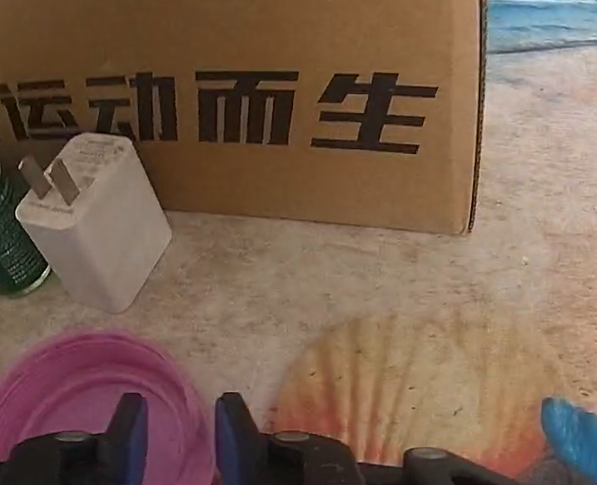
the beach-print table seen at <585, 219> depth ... 21.2 centimetres
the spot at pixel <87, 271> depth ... 19.7 centimetres
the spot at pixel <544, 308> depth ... 19.2 centimetres
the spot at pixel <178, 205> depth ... 23.6 centimetres
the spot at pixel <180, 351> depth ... 20.0 centimetres
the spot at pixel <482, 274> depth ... 20.4 centimetres
